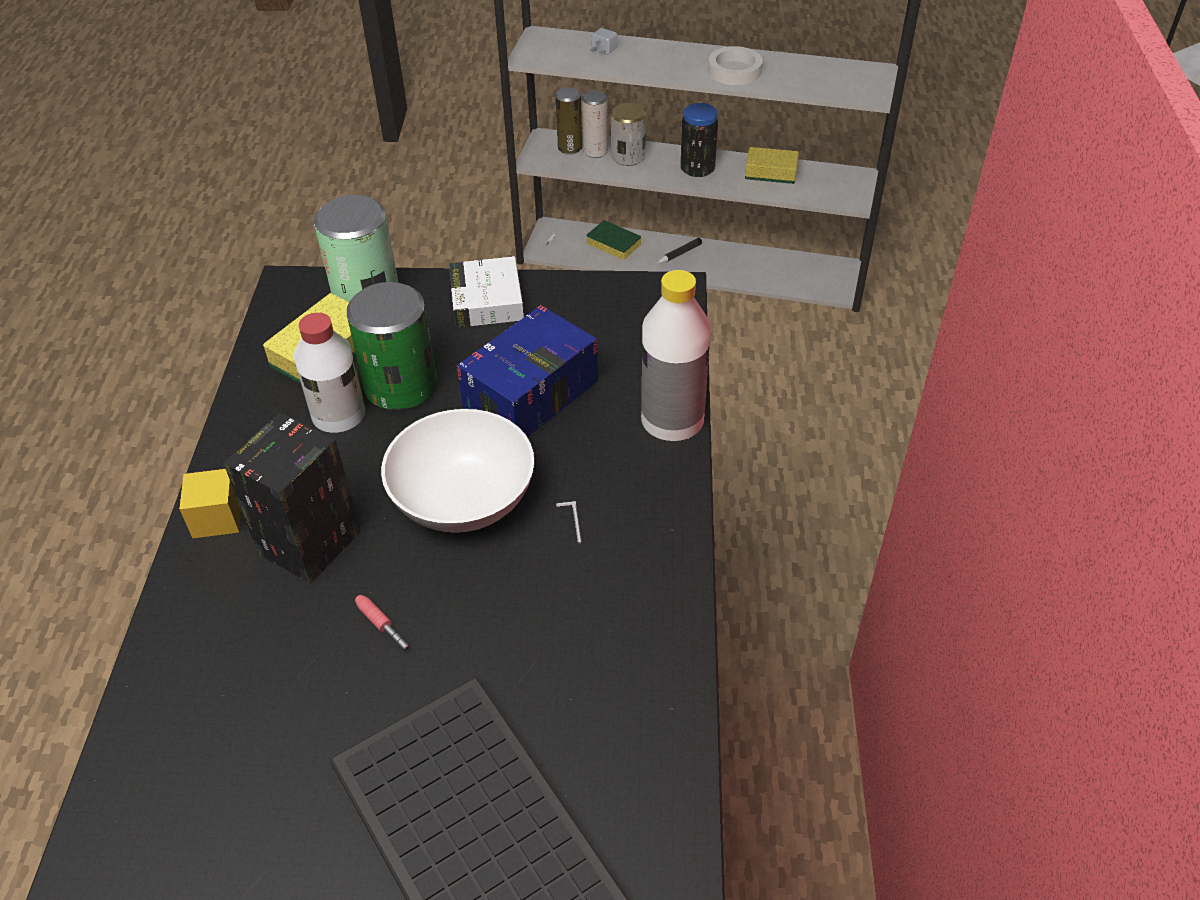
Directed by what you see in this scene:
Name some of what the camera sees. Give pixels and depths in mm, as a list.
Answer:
- bowl (458,469): 1098 mm
- box (530,370): 1108 mm

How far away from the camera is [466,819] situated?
85.4 centimetres

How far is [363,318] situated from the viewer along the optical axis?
1.09 meters

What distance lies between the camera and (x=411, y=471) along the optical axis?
1081 mm

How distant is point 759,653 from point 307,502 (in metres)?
1.13

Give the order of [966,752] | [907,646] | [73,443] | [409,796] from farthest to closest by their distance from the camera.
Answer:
[73,443]
[907,646]
[966,752]
[409,796]

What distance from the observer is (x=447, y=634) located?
0.98m

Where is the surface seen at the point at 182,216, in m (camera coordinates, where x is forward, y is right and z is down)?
(2.777, -1.002, -0.560)

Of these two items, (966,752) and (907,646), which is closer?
(966,752)

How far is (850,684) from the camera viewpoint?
1.89m

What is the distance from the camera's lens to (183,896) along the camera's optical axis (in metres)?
0.83

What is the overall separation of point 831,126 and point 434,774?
2488mm

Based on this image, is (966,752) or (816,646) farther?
(816,646)

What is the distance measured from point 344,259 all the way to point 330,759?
0.54m

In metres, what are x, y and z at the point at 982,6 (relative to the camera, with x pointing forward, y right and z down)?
(3.412, 1.128, -1.308)

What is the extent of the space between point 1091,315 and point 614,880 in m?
0.56

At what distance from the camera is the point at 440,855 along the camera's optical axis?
0.83 m

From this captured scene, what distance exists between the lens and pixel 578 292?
1277mm
